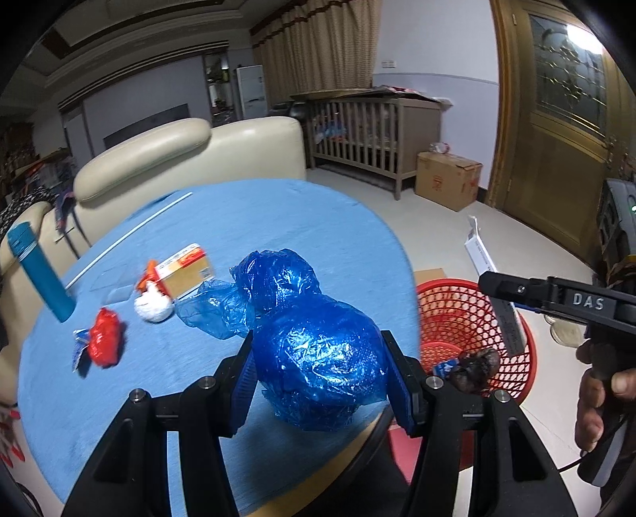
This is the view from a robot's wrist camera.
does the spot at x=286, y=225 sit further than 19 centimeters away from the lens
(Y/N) Y
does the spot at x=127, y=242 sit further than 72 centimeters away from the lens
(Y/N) N
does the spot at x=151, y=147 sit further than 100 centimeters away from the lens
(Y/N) N
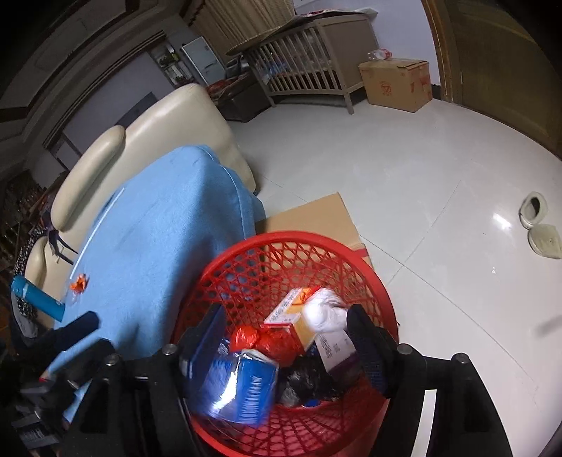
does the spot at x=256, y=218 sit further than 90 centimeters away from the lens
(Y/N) N
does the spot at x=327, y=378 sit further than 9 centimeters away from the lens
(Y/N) Y
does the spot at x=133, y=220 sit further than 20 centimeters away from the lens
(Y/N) Y
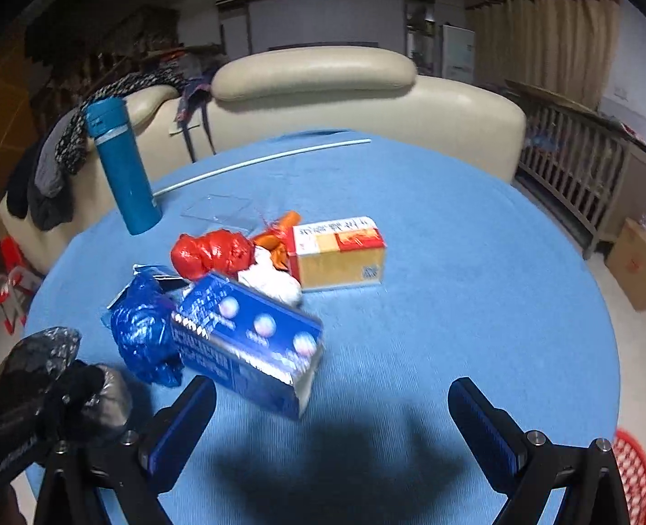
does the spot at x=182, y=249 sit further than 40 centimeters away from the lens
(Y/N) N
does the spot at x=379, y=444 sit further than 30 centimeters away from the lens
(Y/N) N
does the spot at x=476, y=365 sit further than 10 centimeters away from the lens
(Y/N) Y
